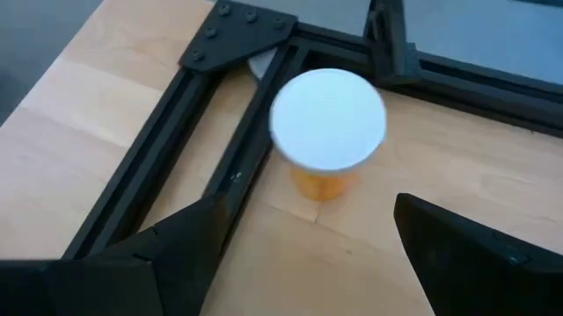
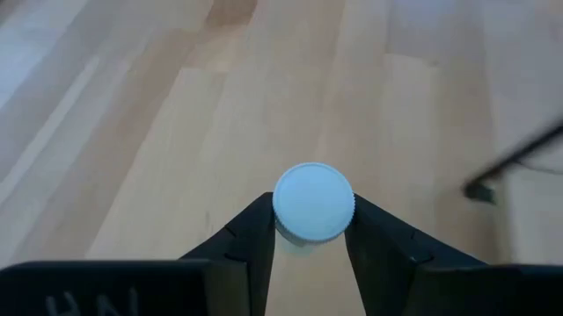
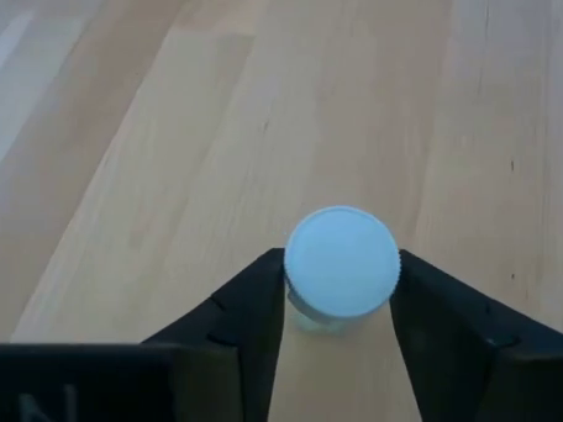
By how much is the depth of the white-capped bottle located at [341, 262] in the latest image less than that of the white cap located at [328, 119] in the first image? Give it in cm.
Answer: 2.1 cm
